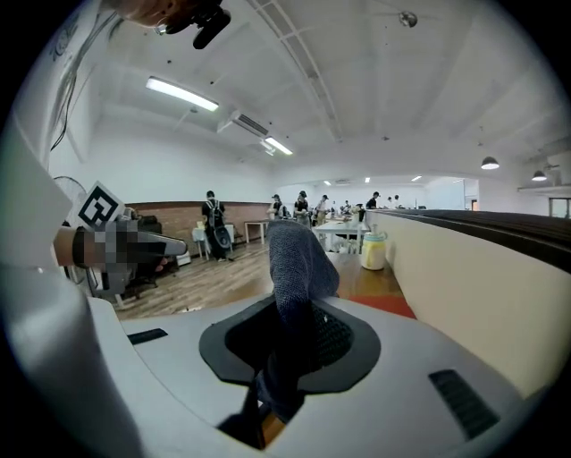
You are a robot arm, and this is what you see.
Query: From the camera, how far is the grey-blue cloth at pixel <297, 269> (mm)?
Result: 96 mm
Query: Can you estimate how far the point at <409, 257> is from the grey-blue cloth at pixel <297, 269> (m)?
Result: 0.454 m
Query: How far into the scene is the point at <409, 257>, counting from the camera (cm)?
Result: 32.8 cm
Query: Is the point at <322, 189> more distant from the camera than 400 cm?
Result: yes
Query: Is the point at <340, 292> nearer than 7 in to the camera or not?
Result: no
